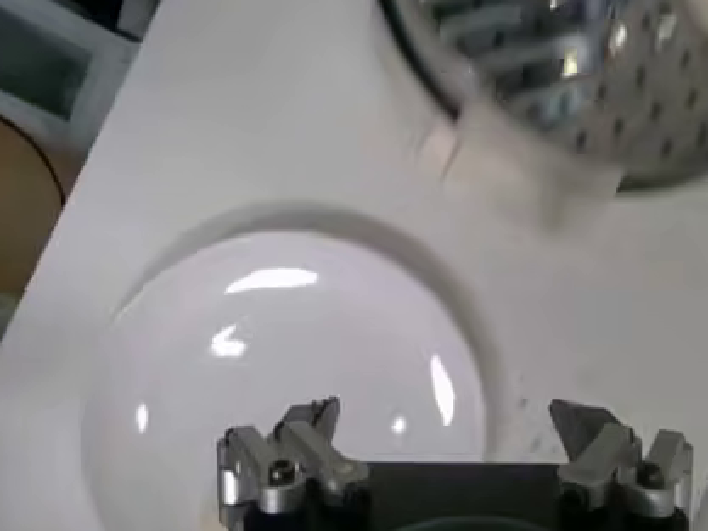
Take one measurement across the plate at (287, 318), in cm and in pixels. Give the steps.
True span ≈ 30.3 cm
Edge pixels: (89, 485), (440, 303)
Span in pixels = √((440 − 89)² + (485 − 303)²) = 395 px
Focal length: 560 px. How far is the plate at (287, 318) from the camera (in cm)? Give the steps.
Distance from the camera = focal length × true span / span in pixels = 560 × 30.3 / 395 = 43.0 cm
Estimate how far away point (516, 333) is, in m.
0.476
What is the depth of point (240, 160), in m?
0.447
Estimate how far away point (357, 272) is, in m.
0.438
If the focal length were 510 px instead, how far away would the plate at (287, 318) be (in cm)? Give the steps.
Distance from the camera = focal length × true span / span in pixels = 510 × 30.3 / 395 = 39.1 cm
